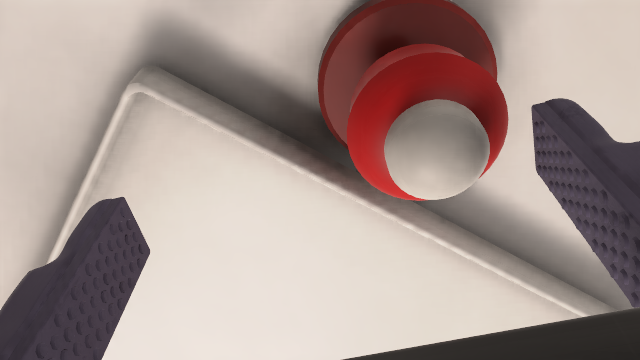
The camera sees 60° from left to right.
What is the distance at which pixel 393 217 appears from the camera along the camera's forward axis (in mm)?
209

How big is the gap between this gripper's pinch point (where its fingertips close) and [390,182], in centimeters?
2.3

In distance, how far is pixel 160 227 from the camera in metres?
0.232

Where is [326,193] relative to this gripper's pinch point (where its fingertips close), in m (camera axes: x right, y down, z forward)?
(0.001, 0.005, 0.072)

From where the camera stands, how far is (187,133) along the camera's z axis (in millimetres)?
211

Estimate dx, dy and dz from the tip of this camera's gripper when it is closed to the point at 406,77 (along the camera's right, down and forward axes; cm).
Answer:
(2.2, -2.9, -0.1)

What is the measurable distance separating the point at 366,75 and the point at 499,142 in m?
0.044

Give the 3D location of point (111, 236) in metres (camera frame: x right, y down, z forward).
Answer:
(-0.054, 0.015, 0.143)

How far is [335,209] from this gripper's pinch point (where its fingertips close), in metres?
0.077

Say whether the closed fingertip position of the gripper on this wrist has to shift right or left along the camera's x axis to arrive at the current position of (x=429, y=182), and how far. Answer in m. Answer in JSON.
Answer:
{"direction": "right", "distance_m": 0.027}

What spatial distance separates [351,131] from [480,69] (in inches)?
1.58

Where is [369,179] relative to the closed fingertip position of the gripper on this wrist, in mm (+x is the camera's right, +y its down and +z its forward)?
(13, -1, 18)

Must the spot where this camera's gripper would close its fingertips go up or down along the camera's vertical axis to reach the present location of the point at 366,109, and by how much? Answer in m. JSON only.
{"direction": "up", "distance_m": 0.021}

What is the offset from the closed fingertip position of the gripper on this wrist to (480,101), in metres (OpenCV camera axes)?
(0.042, -0.023, 0.001)

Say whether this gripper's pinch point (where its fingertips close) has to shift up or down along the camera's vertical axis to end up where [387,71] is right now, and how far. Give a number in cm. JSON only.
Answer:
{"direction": "up", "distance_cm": 3.1}

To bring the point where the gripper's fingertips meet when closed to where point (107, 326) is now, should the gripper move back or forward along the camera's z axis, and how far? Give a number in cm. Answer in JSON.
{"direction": "back", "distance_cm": 2.1}

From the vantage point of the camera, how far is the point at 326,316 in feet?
0.844

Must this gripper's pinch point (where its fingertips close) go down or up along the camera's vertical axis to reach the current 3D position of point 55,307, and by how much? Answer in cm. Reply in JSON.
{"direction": "down", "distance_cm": 2.6}

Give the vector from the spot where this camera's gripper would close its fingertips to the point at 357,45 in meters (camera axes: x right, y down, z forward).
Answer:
(0.011, -0.047, 0.036)

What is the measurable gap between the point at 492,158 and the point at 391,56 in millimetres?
42
